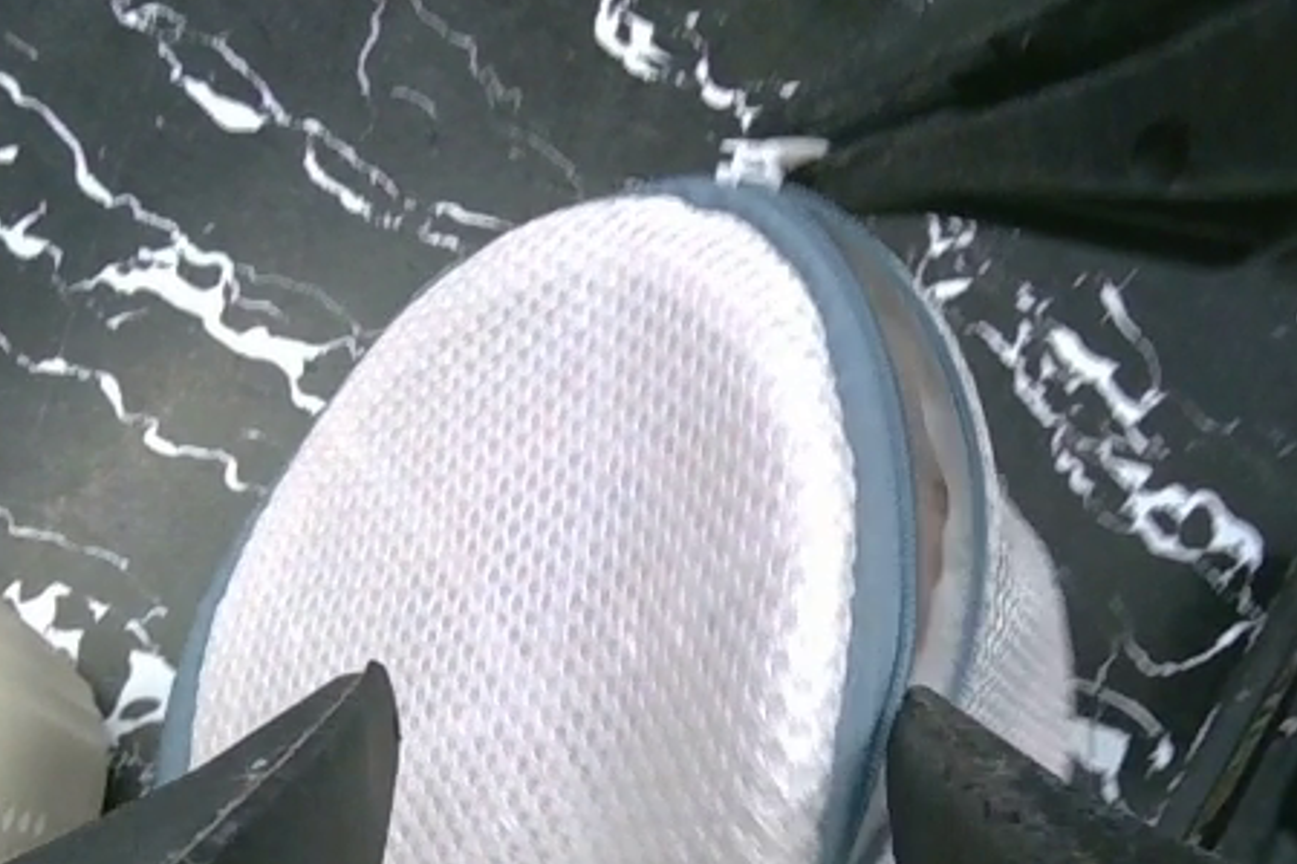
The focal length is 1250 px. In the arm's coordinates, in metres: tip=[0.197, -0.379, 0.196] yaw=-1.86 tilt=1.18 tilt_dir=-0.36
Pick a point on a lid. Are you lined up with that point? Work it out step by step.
Lid: at (605, 660)
Spot straight below the gripper: (629, 717)
Offset right in the picture ≈ -0.002 m
Offset up in the picture ≈ 0.009 m
Picture right, in the arm's axes = (cos(yaw), sin(yaw)) = (cos(-1.86), sin(-1.86)) = (-0.285, -0.958)
Picture up, in the arm's axes = (-sin(yaw), cos(yaw)) = (0.958, -0.285)
Move = offset right · picture right + offset up · picture up = -0.002 · (-0.285, -0.958) + 0.009 · (0.958, -0.285) = (0.009, -0.001) m
Target = tip + move = (0.197, -0.379) + (0.009, -0.001) = (0.206, -0.380) m
Length of the move = √(0.009² + (-0.001)²) = 0.009 m
Lined up (within 0.02 m)? 0.009 < 0.02, so yes
